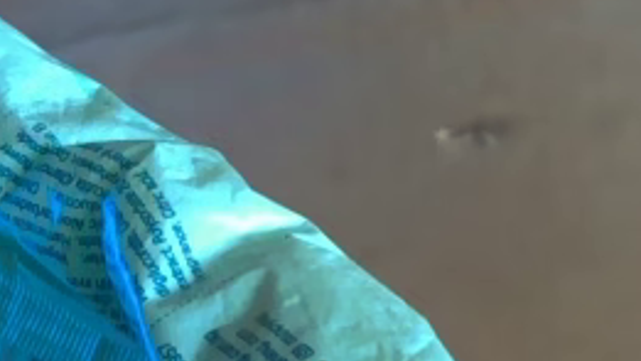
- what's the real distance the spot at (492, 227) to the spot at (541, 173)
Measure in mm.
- My estimate is 21 mm.
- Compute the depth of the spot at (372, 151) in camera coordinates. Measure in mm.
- Somewhere near 222 mm.
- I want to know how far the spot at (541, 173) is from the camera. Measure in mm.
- Maybe 222 mm.
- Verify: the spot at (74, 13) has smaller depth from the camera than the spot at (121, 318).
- no
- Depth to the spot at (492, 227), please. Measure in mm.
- It's roughly 228 mm from the lens.
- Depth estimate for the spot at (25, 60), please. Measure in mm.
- Roughly 106 mm.
